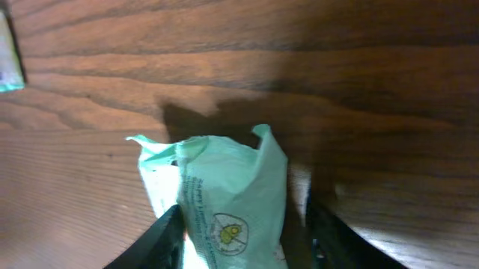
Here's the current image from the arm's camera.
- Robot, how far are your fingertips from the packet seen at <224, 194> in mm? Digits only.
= 23
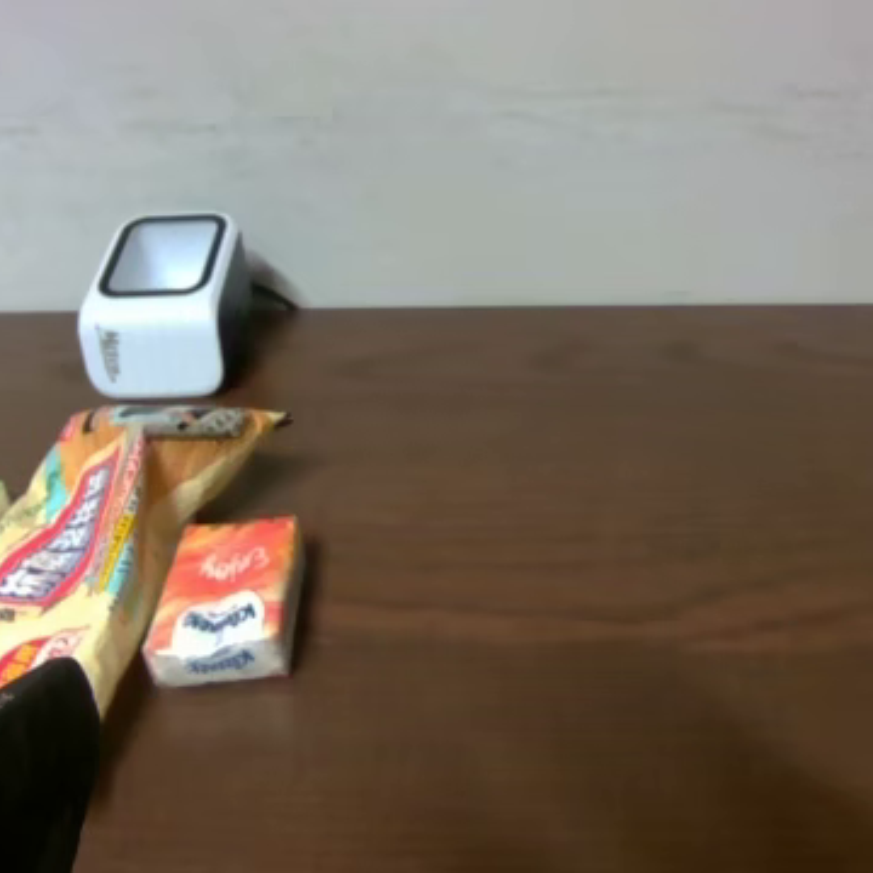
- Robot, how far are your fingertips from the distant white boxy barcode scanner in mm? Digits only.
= 442
